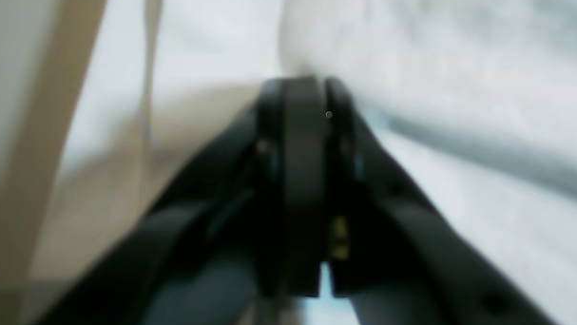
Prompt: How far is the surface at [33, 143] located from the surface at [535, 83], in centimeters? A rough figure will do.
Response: 13

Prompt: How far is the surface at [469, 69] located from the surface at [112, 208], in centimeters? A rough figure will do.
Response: 10

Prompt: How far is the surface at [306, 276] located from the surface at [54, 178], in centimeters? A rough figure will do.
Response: 7

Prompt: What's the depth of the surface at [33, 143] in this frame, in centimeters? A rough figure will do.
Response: 13

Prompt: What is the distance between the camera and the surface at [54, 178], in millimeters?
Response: 131

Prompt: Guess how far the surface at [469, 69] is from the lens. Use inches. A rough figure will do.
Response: 5

